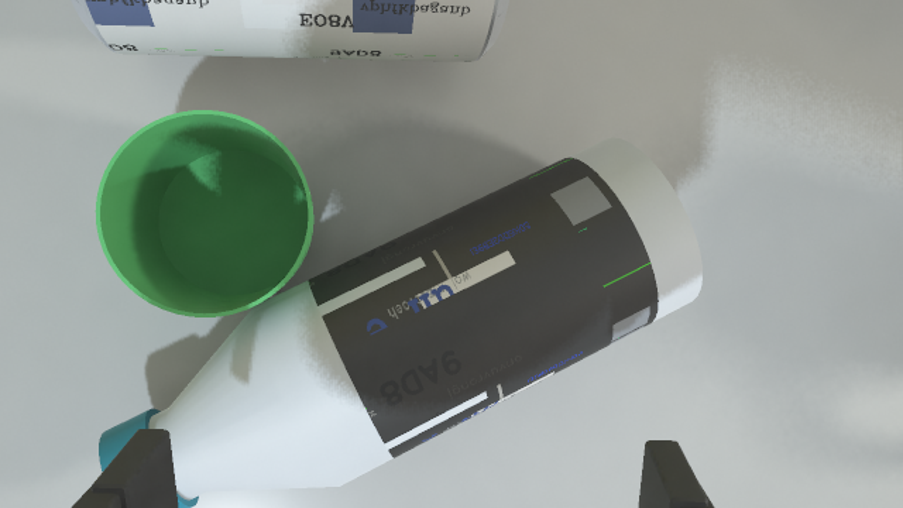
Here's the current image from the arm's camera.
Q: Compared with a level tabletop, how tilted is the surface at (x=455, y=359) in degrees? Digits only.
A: 12
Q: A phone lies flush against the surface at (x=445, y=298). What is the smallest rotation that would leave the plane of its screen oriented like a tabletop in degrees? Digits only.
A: 19
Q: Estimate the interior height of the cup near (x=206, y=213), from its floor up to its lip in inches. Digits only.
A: 2.0
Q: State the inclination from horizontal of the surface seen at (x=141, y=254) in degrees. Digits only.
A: 88
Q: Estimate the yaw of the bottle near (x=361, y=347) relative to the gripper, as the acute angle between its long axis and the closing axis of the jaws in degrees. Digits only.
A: 27
